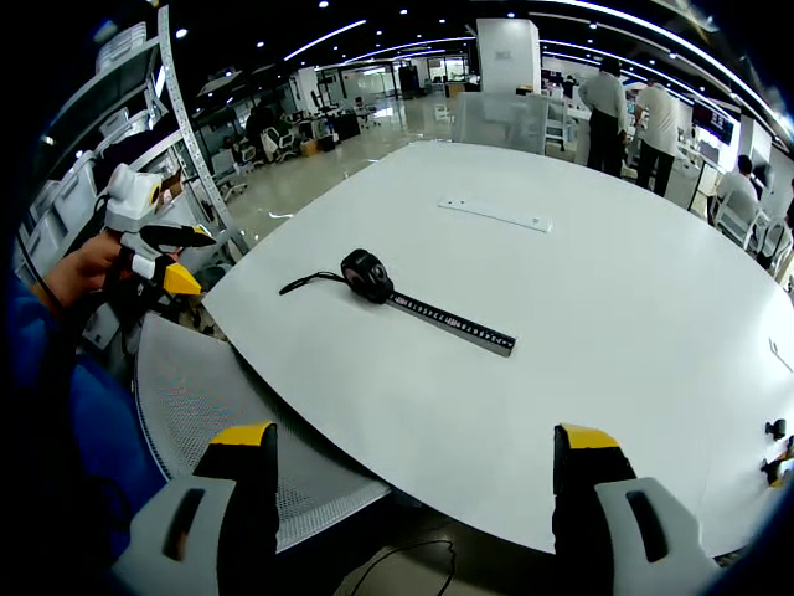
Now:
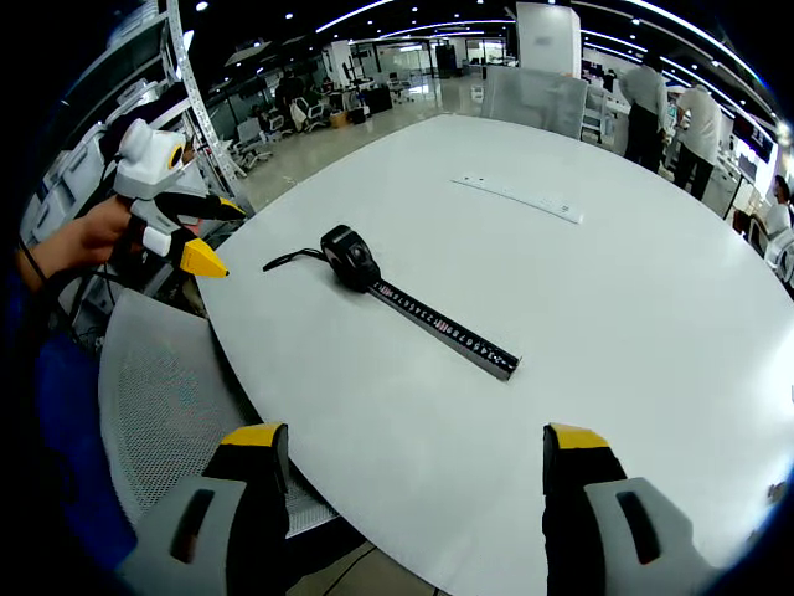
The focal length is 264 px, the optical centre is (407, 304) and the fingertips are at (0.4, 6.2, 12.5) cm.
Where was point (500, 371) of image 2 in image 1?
[502, 349]
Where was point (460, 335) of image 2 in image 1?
[468, 327]
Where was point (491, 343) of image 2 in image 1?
[493, 329]
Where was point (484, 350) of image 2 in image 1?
[488, 336]
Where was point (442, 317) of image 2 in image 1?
[451, 315]
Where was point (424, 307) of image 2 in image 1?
[436, 309]
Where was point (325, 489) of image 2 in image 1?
[371, 466]
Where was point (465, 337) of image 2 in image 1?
[472, 328]
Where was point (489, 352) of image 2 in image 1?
[492, 336]
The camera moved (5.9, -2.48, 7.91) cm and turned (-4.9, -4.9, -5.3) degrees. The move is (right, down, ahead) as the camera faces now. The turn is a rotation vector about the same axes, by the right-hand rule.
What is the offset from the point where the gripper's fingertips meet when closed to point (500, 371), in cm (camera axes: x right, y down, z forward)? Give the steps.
Same point in image 1: (502, 349)
Lens distortion: small
Without the rotation = (502, 349) rotated by (4.9, 4.9, 5.3) degrees = (523, 337)
Parallax in y = 337 − 371 = -34 px
Pixels from centre = 337 − 304 = 33 px
Depth = (focal length × move down − pixels from centre × move ahead) / parallax = (264 × (-2.48) − 33 × 7.91) / (-34) = (-654.72 − 261.03) / (-34) = -915.75 / (-34) = 26.9 cm
Right of the camera ≈ 10.1 cm
Down from the camera ≈ 7.3 cm
Offset = (right, down, depth) − fingertips = (10.1, 7.3, 26.9) − (0.4, 6.2, 12.5) = (9.7, 1.1, 14.4) cm
Between the fingers? no
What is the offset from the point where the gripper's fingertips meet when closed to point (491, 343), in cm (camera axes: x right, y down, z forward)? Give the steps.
Same point in image 1: (493, 329)
Lens distortion: small
Without the rotation = (493, 329) rotated by (4.9, 4.9, 5.3) degrees = (516, 316)
Parallax in y = 316 − 343 = -27 px
Pixels from centre = 316 − 304 = 12 px
Depth = (focal length × move down − pixels from centre × move ahead) / parallax = (264 × (-2.48) − 12 × 7.91) / (-27) = (-654.72 − 94.92) / (-27) = -749.64 / (-27) = 27.8 cm
Right of the camera ≈ 9.3 cm
Down from the camera ≈ 4.3 cm
Offset = (right, down, depth) − fingertips = (9.3, 4.3, 27.8) − (0.4, 6.2, 12.5) = (8.9, -1.9, 15.3) cm
Between the fingers? no
